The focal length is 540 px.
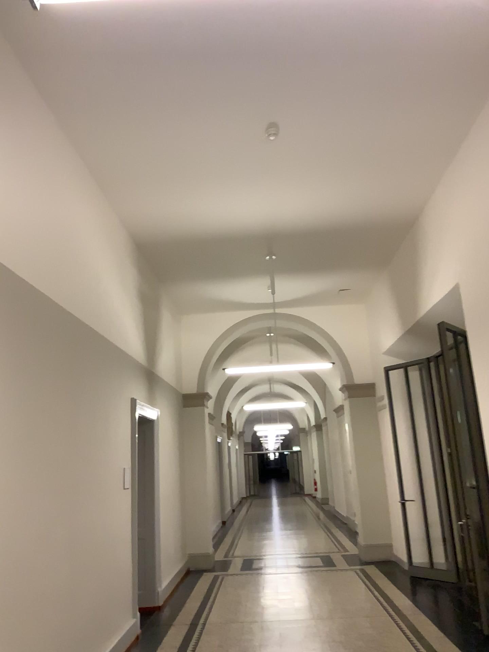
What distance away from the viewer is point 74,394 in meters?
4.36

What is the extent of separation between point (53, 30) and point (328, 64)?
191 centimetres

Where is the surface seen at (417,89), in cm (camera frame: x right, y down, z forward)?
(138, -182, 430)

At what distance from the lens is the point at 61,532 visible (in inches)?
154

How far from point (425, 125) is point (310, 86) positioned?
1.23m

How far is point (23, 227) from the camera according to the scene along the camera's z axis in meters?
3.62

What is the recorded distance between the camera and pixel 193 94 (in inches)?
165

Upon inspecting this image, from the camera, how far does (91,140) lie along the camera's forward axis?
470 centimetres

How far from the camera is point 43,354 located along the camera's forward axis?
3.82 meters

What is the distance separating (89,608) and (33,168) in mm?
3461

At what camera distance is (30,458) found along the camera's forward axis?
347 centimetres

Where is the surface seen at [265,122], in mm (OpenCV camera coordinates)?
(183, -1676, 4617)

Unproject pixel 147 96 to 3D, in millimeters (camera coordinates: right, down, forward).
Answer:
(-740, -1718, 4191)

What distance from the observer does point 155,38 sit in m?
3.63

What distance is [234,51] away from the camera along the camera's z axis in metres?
3.78
